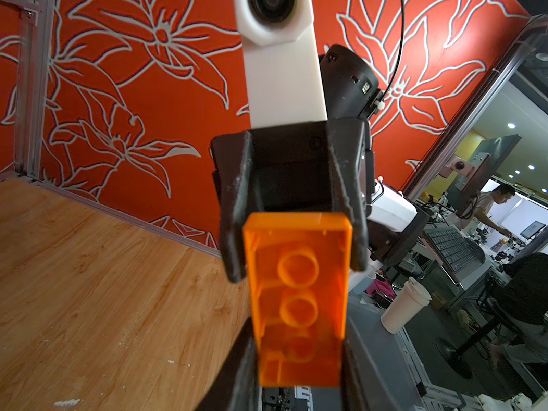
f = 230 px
closer one? the surface at column 167, row 58 / the surface at column 110, row 180

the surface at column 167, row 58

ok so the surface at column 441, row 110 and the surface at column 108, row 209, which one is further away from the camera in this shot

the surface at column 108, row 209

Is the surface at column 41, row 303 more than 92 cm from where the picture was taken? Reply YES or NO.

NO

Distance from camera: which is greater, the surface at column 515, row 20 or the surface at column 245, row 49?

the surface at column 515, row 20

